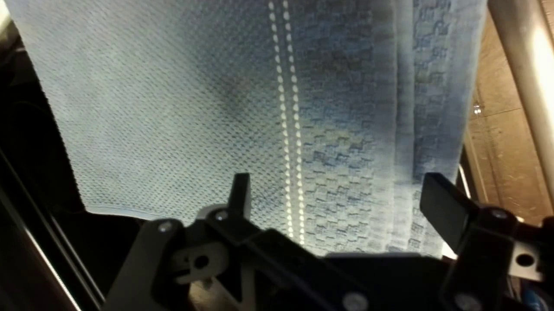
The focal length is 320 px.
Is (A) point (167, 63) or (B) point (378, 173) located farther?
(A) point (167, 63)

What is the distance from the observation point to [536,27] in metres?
0.187

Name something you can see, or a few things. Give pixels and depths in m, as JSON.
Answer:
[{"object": "towel", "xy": [173, 108], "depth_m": 0.237}]

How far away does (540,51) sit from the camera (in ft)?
0.622

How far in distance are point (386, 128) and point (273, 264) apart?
4.43 inches

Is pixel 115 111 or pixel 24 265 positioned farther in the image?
pixel 24 265

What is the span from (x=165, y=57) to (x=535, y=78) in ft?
0.776

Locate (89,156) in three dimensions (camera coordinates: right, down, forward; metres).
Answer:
(-0.184, 0.000, 0.309)

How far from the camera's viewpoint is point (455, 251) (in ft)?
0.431

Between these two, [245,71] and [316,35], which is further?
[245,71]

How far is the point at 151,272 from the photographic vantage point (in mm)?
86

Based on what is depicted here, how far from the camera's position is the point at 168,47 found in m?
0.215

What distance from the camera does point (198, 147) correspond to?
0.242 m

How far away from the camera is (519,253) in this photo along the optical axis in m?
0.113

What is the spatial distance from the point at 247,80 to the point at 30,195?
440 mm

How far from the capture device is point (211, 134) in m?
0.231

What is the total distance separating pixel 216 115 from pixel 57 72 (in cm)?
17.2

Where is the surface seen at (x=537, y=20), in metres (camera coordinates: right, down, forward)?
(0.150, -0.079, 0.185)
